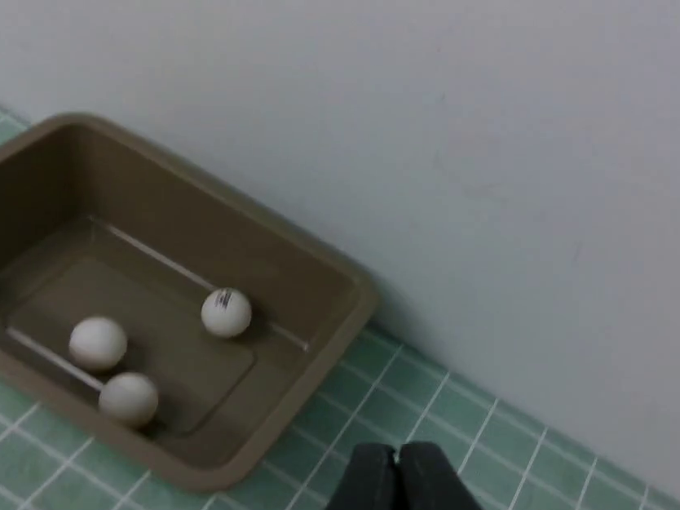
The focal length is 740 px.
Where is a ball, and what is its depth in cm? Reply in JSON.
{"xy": [224, 308], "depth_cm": 54.7}
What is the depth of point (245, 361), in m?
0.55
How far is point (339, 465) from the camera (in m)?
0.52
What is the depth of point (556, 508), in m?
0.54
